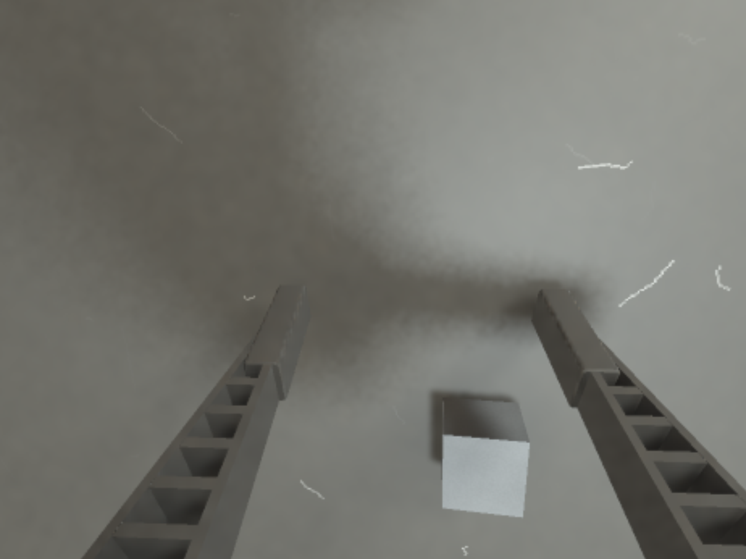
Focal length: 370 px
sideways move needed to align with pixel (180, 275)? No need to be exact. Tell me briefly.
It's 0.11m left.
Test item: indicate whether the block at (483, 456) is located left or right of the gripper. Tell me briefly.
Confirmed: right.
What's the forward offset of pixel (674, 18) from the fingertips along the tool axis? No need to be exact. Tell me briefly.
I'd say 0.02m.
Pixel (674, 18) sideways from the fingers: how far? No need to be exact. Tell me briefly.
0.07m right, approximately.
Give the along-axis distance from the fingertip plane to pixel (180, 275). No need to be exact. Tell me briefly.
Close to 0.02m.
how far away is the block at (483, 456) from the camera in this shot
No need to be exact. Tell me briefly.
0.14m.
